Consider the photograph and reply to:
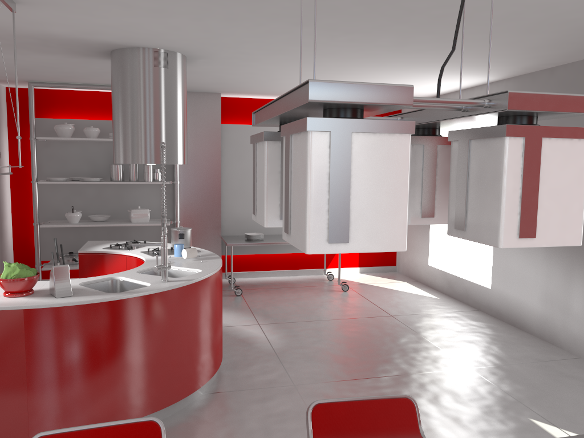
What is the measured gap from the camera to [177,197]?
6.46 meters

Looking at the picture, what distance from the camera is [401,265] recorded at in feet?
25.8

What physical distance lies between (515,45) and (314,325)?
3170 mm

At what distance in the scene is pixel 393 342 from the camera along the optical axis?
479cm

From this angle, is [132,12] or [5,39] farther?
[5,39]

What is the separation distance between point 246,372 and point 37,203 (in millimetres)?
3652

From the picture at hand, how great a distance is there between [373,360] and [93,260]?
261 cm

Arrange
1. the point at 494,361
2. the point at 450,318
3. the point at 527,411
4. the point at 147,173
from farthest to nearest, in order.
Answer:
the point at 147,173, the point at 450,318, the point at 494,361, the point at 527,411

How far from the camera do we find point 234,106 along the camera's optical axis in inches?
281

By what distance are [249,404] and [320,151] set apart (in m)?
3.36

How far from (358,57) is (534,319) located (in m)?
3.08

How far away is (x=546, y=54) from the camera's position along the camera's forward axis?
166 inches

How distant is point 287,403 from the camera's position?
3536 millimetres

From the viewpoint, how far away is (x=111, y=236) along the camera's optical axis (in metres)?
6.65

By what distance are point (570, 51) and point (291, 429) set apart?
361 cm

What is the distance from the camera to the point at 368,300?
6.26m

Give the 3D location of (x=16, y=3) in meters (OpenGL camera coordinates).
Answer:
(-1.65, 1.29, -3.04)

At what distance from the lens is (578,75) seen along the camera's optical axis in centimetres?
445

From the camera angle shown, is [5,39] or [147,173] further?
[147,173]

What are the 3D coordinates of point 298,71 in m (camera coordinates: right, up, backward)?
(0.07, 1.49, -5.09)

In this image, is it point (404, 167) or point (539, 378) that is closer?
point (404, 167)

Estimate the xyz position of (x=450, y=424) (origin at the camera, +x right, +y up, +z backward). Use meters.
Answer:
(1.03, -1.33, -3.28)

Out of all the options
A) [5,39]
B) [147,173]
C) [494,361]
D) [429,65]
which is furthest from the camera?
[147,173]
